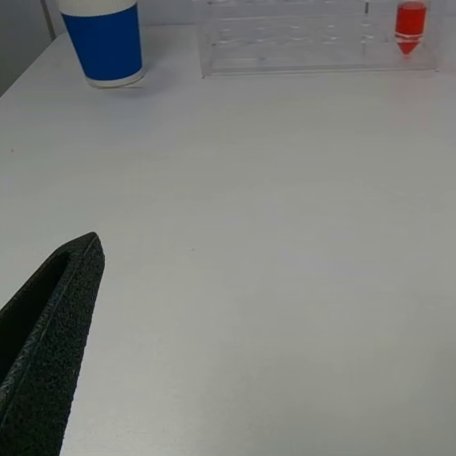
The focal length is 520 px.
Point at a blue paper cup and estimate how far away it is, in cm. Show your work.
Pixel: (111, 36)
Opposite edges: (69, 33), (139, 28)
Size in the image = √((139 − 69)² + (33 − 28)²) = 70 px
Real size ≈ 6.6 cm
Distance = focal length × real size / size in the image = 520 × 6.6 / 70 = 49.0 cm
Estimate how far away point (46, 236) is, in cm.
33.9
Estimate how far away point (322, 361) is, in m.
0.26
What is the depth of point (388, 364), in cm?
25.4
